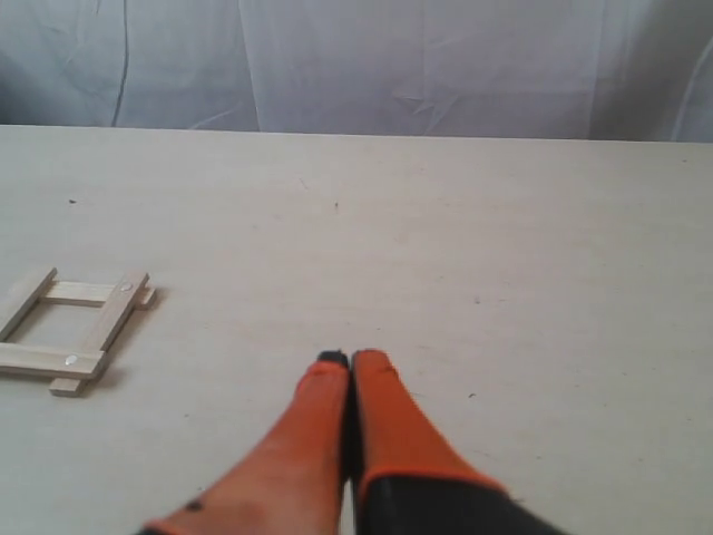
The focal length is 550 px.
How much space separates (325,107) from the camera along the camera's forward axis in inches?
30.80

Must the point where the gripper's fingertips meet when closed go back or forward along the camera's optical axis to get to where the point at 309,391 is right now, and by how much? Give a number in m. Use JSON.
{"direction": "back", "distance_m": 0.026}

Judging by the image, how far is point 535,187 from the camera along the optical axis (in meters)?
0.554

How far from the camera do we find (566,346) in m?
0.370

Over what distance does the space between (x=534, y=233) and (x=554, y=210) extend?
48 millimetres

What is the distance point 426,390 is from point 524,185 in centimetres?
29.1

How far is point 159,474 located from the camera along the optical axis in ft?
0.981

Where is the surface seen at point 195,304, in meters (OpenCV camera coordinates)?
(-0.120, 0.045, 0.415)

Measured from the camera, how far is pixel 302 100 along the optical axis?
30.83 inches

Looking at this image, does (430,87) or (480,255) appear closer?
(480,255)

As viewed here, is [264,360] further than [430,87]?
No

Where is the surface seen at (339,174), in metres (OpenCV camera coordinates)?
(-0.017, -0.076, 0.591)

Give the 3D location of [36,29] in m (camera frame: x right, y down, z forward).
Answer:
(-0.453, -0.306, 0.787)

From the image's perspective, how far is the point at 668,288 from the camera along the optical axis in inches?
16.45

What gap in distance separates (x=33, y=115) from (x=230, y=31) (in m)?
0.377

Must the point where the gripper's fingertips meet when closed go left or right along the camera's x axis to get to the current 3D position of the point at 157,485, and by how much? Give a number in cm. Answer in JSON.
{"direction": "left", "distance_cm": 10.4}

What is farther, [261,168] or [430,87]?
[430,87]

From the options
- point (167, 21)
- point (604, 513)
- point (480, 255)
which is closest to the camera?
point (604, 513)

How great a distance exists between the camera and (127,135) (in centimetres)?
69.1

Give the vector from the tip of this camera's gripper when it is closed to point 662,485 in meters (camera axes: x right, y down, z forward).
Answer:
(0.159, 0.092, 0.166)

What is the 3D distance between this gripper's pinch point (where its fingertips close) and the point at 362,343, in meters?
0.259

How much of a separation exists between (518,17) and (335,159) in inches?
11.32

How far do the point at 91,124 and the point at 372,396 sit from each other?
2.972ft

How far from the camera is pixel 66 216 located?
529mm

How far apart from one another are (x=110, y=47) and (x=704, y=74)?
77.8 cm

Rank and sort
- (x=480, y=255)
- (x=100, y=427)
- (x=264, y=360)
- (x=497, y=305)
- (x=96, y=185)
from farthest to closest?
(x=96, y=185), (x=480, y=255), (x=497, y=305), (x=264, y=360), (x=100, y=427)

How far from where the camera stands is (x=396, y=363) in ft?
1.184
